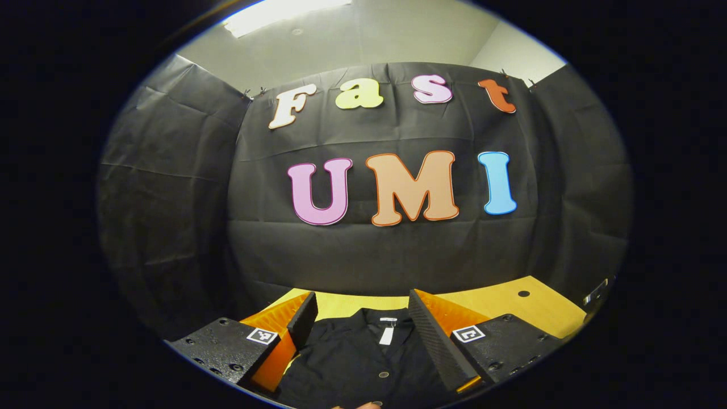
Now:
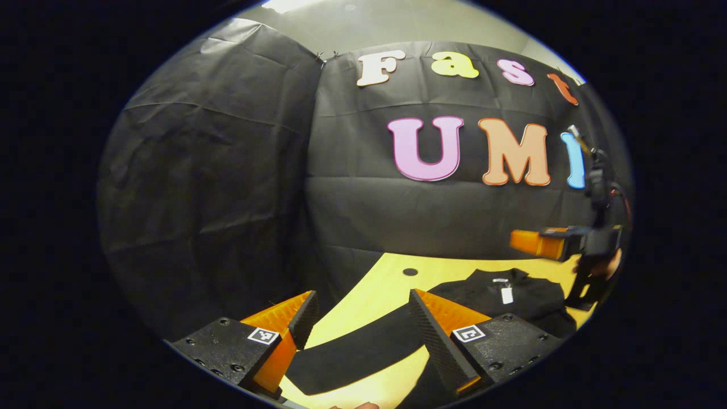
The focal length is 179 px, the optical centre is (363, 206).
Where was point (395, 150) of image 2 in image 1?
[293, 196]
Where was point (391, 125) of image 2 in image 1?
[290, 171]
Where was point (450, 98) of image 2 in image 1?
[345, 136]
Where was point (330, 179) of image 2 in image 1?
[245, 222]
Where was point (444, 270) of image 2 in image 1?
[340, 305]
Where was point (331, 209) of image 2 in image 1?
[247, 250]
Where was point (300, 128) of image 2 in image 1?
[219, 175]
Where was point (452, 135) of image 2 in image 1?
[341, 178]
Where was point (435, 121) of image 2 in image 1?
[326, 165]
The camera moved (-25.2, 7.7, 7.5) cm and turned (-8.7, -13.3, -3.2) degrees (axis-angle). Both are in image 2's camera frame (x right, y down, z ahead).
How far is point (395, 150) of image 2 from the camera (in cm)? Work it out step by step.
In image 1: (293, 196)
Lens distortion: too large to triangulate
Estimated depth ≈ 67.1 cm
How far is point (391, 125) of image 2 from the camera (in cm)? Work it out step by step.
In image 1: (290, 171)
Lens distortion: too large to triangulate
Estimated depth ≈ 66.4 cm
